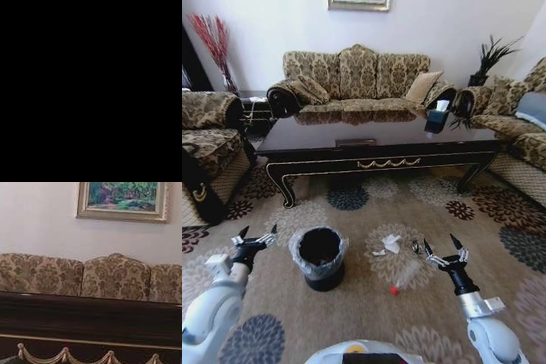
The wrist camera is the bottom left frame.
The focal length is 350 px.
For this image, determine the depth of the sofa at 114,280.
267.9cm

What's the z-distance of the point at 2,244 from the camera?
305.9cm

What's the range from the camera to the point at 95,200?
308.6cm

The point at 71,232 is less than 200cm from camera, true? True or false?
False

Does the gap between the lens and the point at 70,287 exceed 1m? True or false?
True

